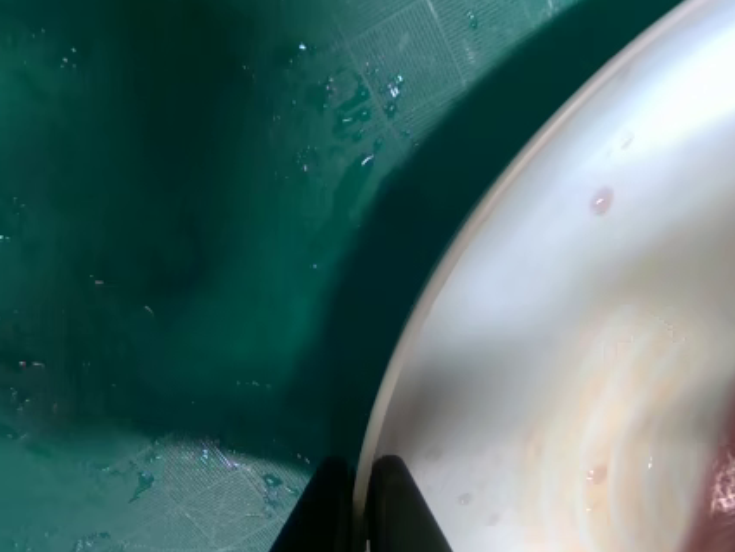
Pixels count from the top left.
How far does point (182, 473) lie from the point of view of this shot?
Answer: 0.095 m
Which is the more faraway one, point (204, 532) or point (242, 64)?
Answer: point (204, 532)
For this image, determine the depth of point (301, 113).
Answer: 0.080 m
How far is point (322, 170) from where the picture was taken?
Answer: 0.083 m
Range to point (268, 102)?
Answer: 0.079 m
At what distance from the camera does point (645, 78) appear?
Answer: 0.085 m
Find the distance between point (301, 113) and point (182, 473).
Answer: 0.063 m
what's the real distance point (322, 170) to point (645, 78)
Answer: 0.051 m
